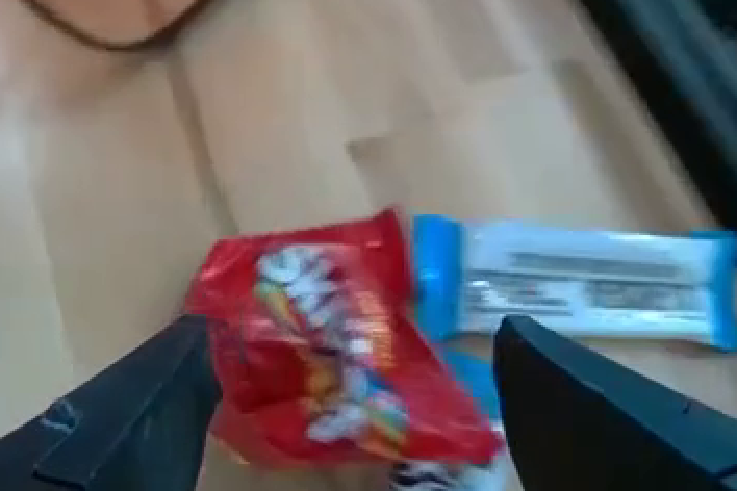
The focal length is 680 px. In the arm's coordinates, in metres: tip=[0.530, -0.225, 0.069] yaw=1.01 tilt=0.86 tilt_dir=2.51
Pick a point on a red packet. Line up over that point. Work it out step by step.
Red packet: pixel (327, 375)
Where the gripper would land: (337, 407)
Gap right in the picture ≈ -0.002 m
Gap up in the picture ≈ 0.008 m
Picture right, in the arm's axes = (cos(yaw), sin(yaw)) = (cos(1.01), sin(1.01)) = (0.532, 0.847)
Picture up, in the arm's axes = (-sin(yaw), cos(yaw)) = (-0.847, 0.532)
Move = gap right × picture right + gap up × picture up = -0.002 × (0.532, 0.847) + 0.008 × (-0.847, 0.532) = (-0.008, 0.003) m
Goal = tip + move = (0.530, -0.225) + (-0.008, 0.003) = (0.522, -0.222) m
Distance to move = √((-0.008)² + 0.003²) = 0.009 m
Lined up already (within 0.02 m)? 0.009 < 0.02, so yes
